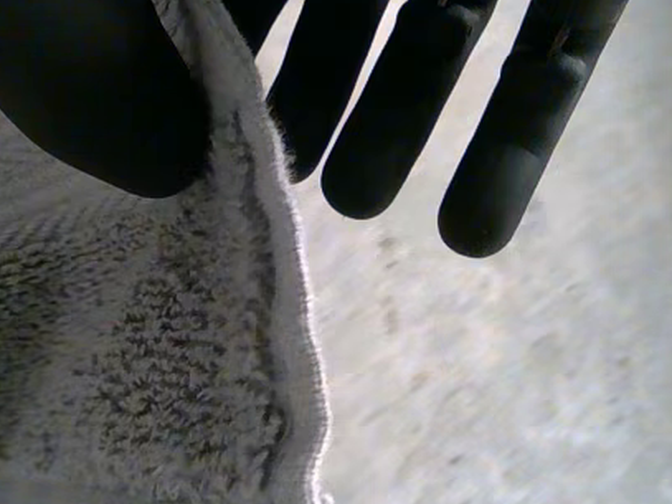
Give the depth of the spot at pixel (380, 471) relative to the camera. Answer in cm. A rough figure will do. The depth is 61 cm.
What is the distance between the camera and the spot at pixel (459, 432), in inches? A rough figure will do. It's 26 in away.
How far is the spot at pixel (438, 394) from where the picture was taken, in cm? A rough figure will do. Roughly 65 cm.
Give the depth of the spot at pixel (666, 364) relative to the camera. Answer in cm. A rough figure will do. It's 81 cm away.
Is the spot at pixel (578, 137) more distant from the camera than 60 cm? Yep.
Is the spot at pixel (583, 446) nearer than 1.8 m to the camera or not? Yep.
